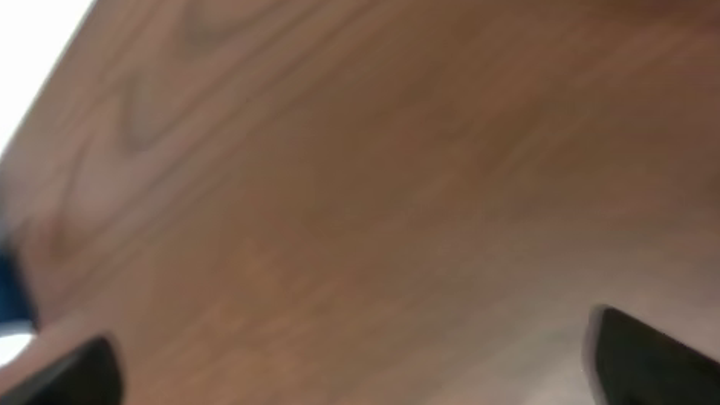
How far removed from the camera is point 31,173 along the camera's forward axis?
0.39 metres

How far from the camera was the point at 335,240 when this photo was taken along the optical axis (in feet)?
0.82

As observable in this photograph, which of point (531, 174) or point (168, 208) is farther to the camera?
point (168, 208)

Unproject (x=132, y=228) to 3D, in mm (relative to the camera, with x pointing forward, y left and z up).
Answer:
(333, 156, -18)

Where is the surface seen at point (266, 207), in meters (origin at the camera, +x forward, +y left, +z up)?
(0.268, 0.051, -0.002)

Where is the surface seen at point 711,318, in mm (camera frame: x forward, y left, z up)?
(175, -120, -40)

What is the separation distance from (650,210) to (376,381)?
0.480 ft

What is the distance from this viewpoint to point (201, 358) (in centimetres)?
31.7

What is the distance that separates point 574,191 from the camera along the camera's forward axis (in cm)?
19.0

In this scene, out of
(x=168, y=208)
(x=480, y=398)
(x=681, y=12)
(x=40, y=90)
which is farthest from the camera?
(x=40, y=90)

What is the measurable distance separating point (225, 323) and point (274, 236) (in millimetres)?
72

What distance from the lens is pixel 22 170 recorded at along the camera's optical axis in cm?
39.9

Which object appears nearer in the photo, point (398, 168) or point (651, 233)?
point (651, 233)

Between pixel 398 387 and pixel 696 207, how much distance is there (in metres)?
0.15

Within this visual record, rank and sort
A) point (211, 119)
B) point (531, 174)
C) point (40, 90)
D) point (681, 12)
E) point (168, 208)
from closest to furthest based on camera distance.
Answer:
point (681, 12)
point (531, 174)
point (211, 119)
point (168, 208)
point (40, 90)

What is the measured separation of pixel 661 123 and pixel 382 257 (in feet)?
0.41

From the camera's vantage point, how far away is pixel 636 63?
173mm

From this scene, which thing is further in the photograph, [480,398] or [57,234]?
[57,234]

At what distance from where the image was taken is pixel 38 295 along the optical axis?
16.32 inches

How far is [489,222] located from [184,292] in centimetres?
20.3

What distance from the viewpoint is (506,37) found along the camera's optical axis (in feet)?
0.63

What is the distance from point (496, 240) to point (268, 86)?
0.14 metres

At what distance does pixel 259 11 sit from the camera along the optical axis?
25.0 centimetres
